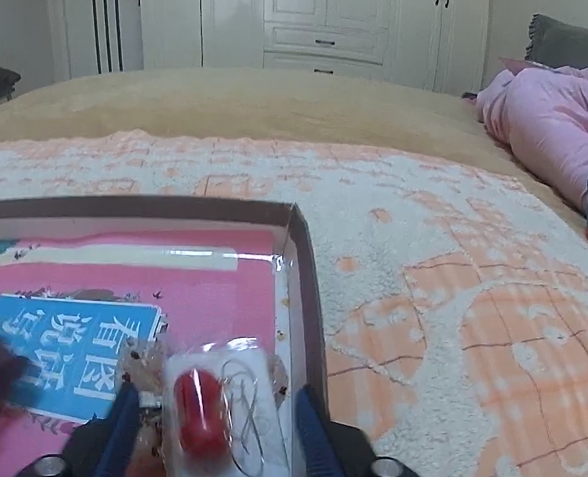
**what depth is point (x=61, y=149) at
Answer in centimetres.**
Roughly 44.7 cm from the viewpoint.

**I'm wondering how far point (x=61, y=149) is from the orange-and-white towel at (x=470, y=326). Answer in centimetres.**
It's about 51.5 cm.

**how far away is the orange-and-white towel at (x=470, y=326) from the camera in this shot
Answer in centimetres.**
Estimated at 22.9 cm.

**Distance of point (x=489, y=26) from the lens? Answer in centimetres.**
219.0 cm.

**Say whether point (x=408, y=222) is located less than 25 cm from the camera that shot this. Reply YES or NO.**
NO

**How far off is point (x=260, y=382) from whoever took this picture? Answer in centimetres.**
Point (x=260, y=382) sits about 13.4 cm away.

